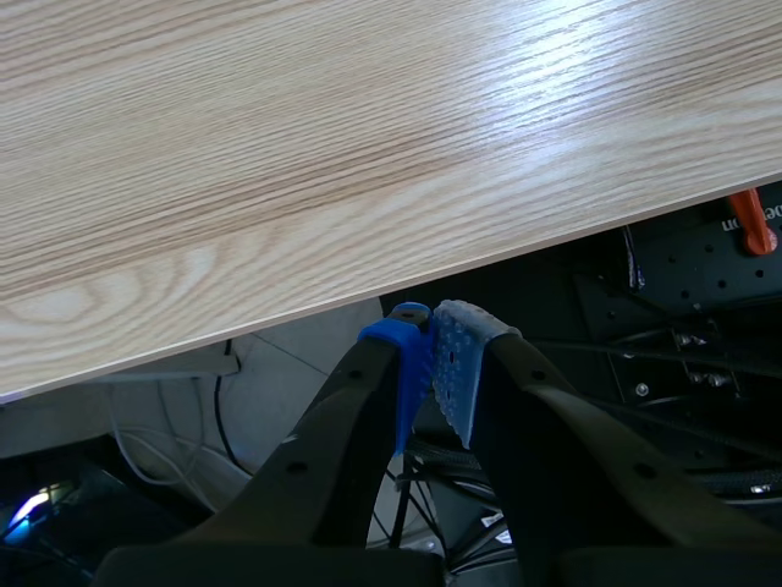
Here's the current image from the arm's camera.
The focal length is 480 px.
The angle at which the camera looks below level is 81°.
